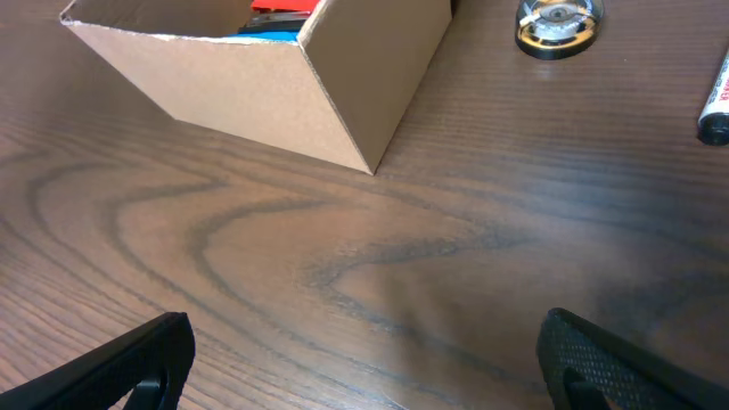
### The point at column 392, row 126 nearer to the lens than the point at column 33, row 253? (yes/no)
yes

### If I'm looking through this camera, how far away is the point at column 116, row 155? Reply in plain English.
The camera is 0.310 m from the point at column 116, row 155.

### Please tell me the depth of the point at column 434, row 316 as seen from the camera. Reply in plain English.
It's about 0.176 m away.

